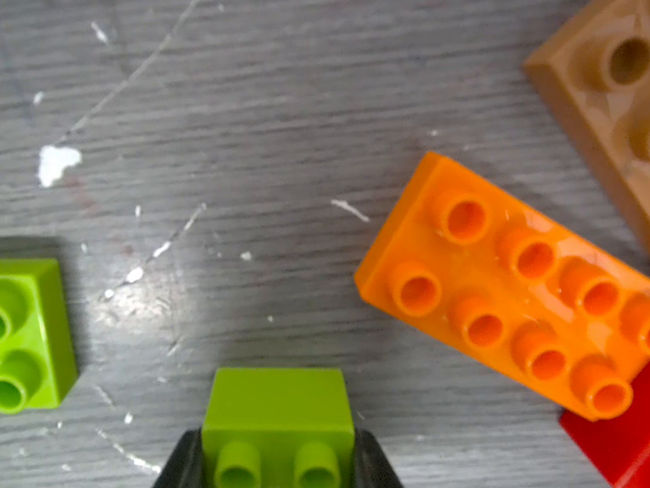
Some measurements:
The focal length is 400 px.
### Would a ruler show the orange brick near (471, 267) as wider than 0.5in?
Yep

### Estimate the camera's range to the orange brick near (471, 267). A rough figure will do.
Approximately 0.08m

